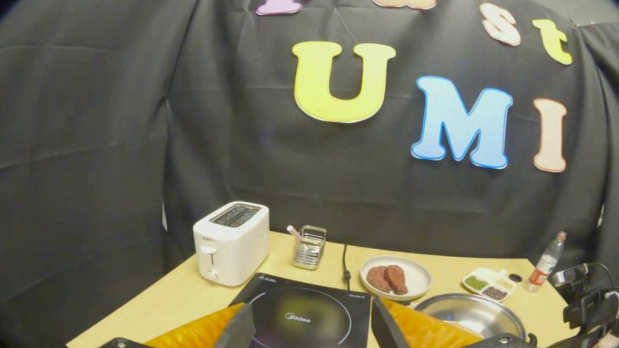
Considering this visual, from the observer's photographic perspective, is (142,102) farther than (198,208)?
No

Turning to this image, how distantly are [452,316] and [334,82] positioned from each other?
0.874 m

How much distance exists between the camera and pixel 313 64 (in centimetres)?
80.0

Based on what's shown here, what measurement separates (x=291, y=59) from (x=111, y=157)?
2.457 feet

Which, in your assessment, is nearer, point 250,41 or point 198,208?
point 250,41

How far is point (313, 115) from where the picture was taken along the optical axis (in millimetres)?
840

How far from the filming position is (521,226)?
2.461 feet

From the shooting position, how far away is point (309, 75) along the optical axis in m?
0.812

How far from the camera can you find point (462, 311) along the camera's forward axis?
0.437m

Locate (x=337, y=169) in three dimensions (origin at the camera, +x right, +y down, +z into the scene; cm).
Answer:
(9.7, -1.9, 86.6)

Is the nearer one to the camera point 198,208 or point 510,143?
point 510,143

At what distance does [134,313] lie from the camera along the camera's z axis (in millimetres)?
372

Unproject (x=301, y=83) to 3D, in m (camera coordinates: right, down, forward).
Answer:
(-0.029, -0.358, 0.823)

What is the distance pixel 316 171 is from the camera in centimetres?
88.5

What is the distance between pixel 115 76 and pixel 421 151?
3.657 feet

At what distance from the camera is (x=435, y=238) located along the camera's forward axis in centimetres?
84.7

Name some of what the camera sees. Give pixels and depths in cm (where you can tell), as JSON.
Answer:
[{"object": "pot", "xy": [471, 311], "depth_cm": 42.8}, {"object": "wire basket", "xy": [309, 247]}, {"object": "cooktop", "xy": [302, 338], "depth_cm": 35.6}, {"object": "white toaster", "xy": [230, 240], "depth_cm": 54.1}]

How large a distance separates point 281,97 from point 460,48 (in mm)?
702
